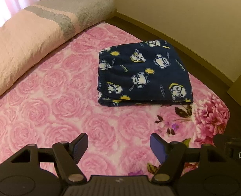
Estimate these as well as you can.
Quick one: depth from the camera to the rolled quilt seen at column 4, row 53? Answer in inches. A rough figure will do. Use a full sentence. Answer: The camera is separated from the rolled quilt seen at column 4, row 53 by 22 inches.
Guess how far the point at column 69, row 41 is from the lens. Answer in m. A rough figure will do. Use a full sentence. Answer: From the viewpoint of this photo, the point at column 69, row 41 is 0.69 meters away.
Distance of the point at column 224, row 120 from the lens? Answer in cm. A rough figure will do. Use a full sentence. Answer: The point at column 224, row 120 sits 44 centimeters from the camera.
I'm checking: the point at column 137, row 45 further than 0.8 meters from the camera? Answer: no
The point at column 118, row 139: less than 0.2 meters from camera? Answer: no
